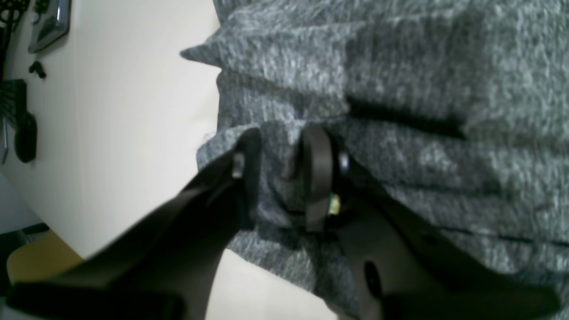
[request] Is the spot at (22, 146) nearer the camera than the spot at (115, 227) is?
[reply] no
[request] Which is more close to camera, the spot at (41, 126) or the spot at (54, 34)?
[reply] spot at (54, 34)
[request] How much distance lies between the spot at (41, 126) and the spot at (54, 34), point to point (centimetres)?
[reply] 22.5
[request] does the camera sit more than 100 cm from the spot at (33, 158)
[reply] no
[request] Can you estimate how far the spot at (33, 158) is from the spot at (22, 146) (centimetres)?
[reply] 4.0
